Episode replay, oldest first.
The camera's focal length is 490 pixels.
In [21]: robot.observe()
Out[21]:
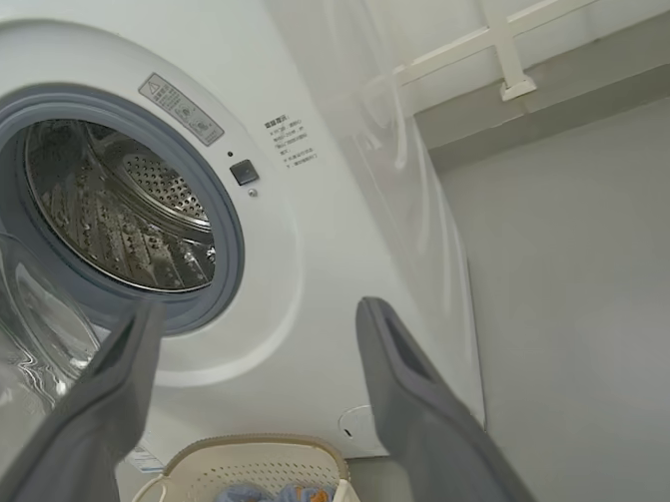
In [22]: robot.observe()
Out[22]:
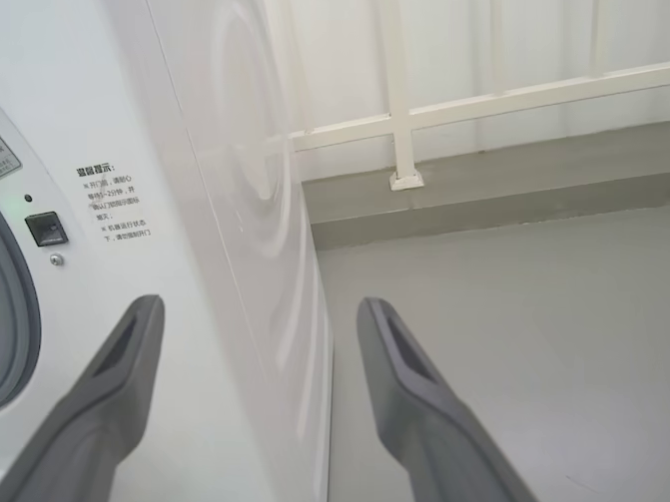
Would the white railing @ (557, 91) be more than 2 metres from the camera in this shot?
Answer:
Nope.
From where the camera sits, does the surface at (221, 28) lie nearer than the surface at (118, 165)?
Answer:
Nope.
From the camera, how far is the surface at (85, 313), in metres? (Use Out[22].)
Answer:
It's 0.316 metres away.
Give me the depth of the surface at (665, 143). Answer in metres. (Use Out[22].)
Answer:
About 1.181 metres from the camera.
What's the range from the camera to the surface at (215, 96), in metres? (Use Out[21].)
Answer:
I'd say 0.403 metres.
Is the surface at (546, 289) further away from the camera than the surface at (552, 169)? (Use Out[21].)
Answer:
Nope.
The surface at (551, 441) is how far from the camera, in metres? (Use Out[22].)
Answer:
The surface at (551, 441) sits about 0.654 metres away.
